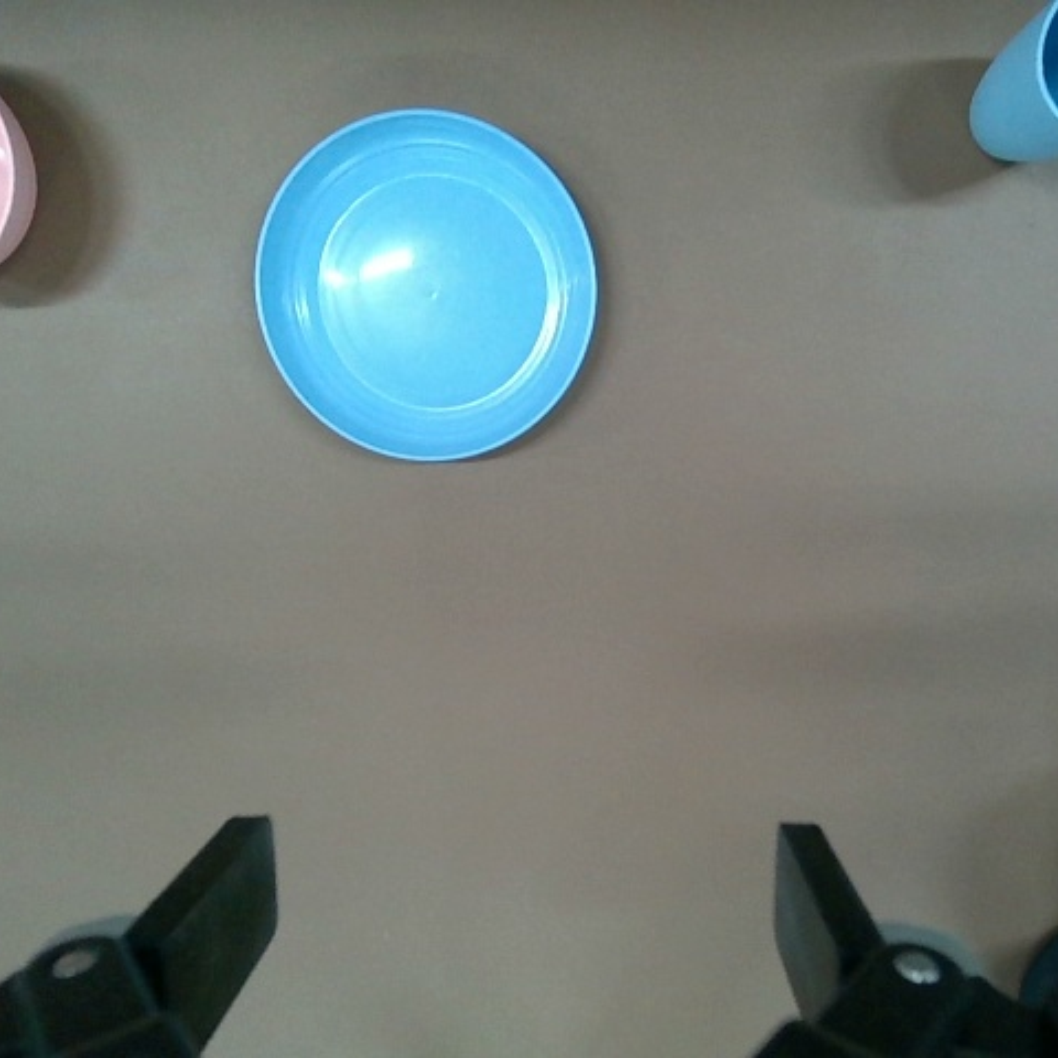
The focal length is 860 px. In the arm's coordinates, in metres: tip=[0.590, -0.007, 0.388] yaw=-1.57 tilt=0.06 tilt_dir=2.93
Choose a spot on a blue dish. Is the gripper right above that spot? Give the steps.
Blue dish: pixel (424, 258)
Spot straight below the gripper: (574, 520)
Offset right in the picture ~ -0.088 m
Offset up in the picture ~ 0.160 m
Picture right, in the arm's axes = (cos(yaw), sin(yaw)) = (cos(-1.57), sin(-1.57)) = (0.001, -1.000)
Picture up, in the arm's axes = (-sin(yaw), cos(yaw)) = (1.000, 0.001)
Move = offset right * picture right + offset up * picture up = -0.088 * (0.001, -1.000) + 0.160 * (1.000, 0.001) = (0.160, 0.088) m
New position = tip + move = (0.590, -0.007) + (0.160, 0.088) = (0.750, 0.081) m
Distance to move = sqrt(0.160**2 + 0.088**2) = 0.183 m
Lined up (within 0.02 m)? 0.183 >= 0.02, so no
